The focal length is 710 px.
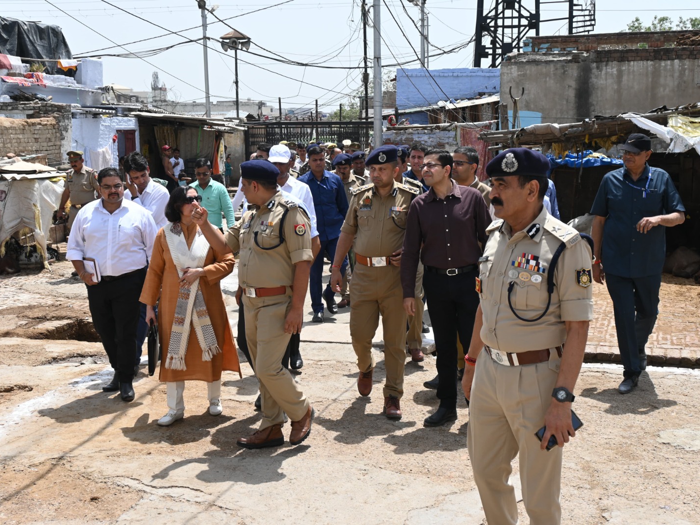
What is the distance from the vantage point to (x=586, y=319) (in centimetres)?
284

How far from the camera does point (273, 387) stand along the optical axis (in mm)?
4684

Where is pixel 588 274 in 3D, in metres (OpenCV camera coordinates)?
(0.97, 0.05, 2.89)

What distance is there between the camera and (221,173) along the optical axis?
2575cm

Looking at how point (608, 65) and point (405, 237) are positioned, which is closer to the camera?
point (405, 237)

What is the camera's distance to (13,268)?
39.2 ft

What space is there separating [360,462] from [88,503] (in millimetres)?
1638

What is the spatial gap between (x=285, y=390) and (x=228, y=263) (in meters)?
1.10

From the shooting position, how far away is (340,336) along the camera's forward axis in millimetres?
7760

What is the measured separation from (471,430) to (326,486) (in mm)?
1386

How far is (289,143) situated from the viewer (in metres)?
14.9

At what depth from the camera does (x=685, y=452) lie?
15.1 ft

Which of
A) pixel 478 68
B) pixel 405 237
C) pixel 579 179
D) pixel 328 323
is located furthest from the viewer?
pixel 478 68

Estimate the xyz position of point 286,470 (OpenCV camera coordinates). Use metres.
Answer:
(-0.40, 1.31, 4.48)

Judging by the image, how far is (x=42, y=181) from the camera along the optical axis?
12.1m

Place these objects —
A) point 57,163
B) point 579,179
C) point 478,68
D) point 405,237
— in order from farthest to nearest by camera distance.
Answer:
1. point 478,68
2. point 57,163
3. point 579,179
4. point 405,237

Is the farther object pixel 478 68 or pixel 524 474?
pixel 478 68

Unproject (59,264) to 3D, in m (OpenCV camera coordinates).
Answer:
(-5.12, 0.03, 12.64)

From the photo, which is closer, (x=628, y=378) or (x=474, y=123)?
(x=628, y=378)

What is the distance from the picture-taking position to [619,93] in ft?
63.0

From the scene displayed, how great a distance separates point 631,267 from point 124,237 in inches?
161

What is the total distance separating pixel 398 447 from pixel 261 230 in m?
1.73

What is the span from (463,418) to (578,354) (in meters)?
2.58
